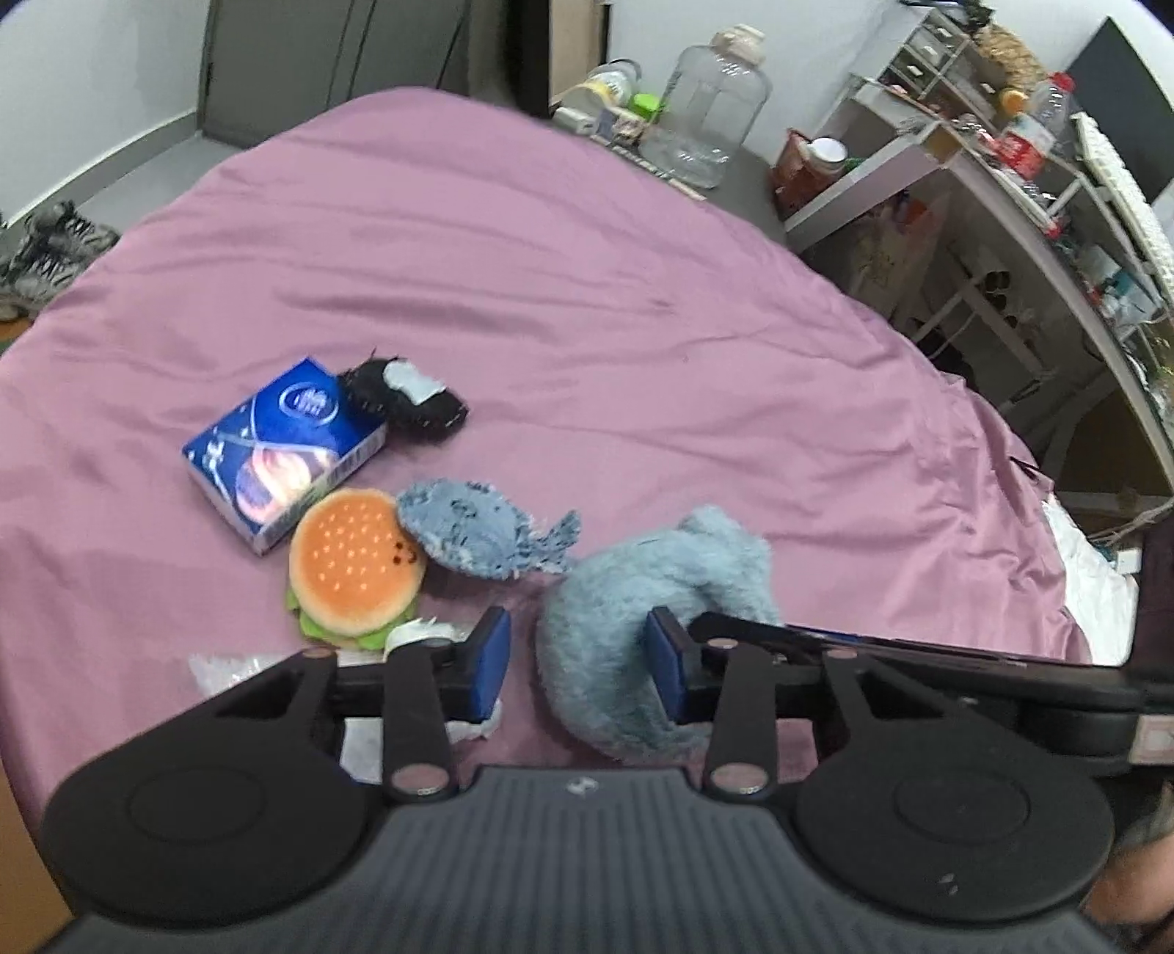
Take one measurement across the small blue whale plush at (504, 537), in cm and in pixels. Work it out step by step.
Real span ≈ 6.1 cm
Edge pixels: (397, 505), (567, 557)
Apparent span = √((567 - 397)² + (557 - 505)²) = 178 px
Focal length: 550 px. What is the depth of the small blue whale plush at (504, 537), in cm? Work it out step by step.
Depth = focal length · real span / apparent span = 550 · 6.1 / 178 = 18.8 cm
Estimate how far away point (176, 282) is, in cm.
21.7
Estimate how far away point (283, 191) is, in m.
0.276
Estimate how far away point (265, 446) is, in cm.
18.2
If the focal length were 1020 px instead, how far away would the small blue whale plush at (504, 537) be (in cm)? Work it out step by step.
Depth = focal length · real span / apparent span = 1020 · 6.1 / 178 = 35.0 cm
